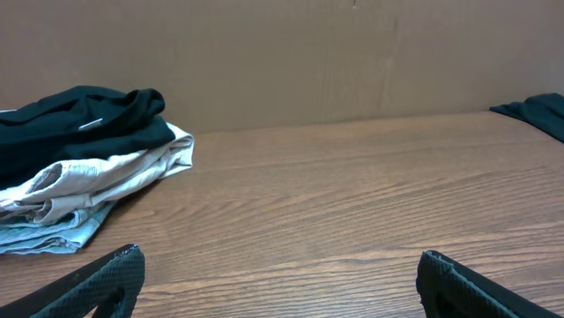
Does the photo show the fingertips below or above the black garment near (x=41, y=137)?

below

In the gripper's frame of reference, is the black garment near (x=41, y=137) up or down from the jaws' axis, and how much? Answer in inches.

down by 2 in

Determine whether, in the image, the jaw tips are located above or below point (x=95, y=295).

above

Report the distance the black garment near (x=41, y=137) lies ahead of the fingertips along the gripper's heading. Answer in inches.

9 in

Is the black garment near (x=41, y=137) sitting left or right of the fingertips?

left

